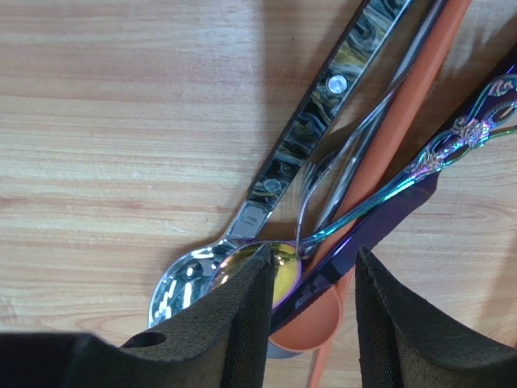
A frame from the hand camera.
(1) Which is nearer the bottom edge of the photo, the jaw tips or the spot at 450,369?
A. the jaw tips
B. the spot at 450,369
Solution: B
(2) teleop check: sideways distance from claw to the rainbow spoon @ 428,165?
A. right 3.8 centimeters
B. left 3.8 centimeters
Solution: A
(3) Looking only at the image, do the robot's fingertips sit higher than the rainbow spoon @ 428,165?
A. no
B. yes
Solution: A
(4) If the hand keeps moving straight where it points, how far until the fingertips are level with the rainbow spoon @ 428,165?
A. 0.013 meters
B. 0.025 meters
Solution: B
